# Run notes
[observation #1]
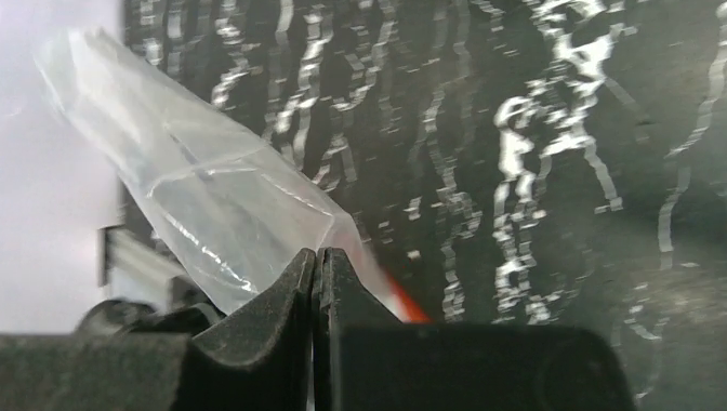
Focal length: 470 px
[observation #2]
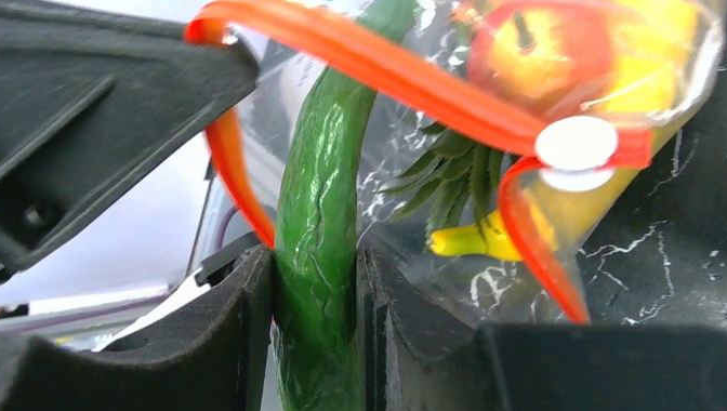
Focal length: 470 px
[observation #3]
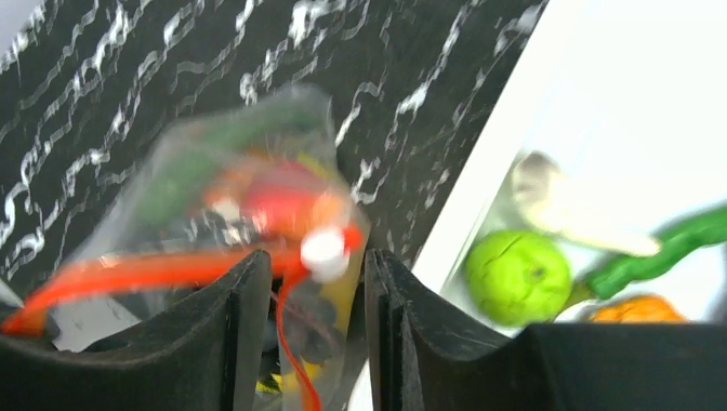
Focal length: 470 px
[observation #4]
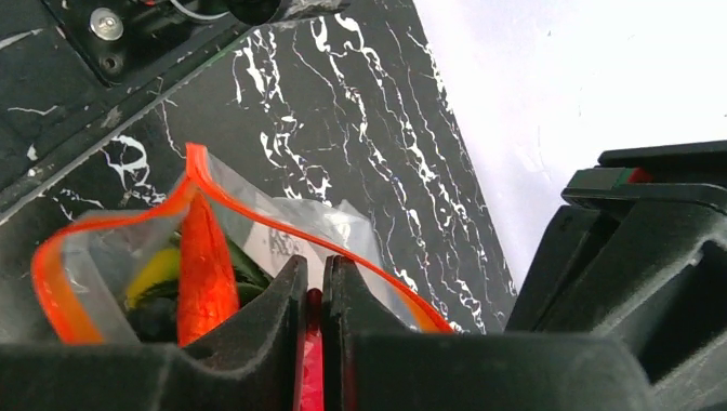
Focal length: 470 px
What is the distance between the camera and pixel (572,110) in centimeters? 57.4 cm
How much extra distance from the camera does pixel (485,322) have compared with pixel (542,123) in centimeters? 13.2 cm
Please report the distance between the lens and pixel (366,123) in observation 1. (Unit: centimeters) 37.2 cm
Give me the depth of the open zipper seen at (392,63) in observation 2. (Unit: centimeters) 10.5 cm
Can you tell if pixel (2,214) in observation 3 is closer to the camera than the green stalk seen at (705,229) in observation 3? No
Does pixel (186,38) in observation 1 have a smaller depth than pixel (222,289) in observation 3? No
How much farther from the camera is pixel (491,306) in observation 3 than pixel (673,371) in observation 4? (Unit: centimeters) 20.3 cm
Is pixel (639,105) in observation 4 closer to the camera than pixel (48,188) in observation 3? No
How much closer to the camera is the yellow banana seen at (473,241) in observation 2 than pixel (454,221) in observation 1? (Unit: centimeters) 9.0 cm
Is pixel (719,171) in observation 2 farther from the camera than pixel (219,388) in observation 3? Yes
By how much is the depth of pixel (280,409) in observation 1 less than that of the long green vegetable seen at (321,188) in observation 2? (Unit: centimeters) 4.6 cm
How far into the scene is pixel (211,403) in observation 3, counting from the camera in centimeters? 7.8 cm
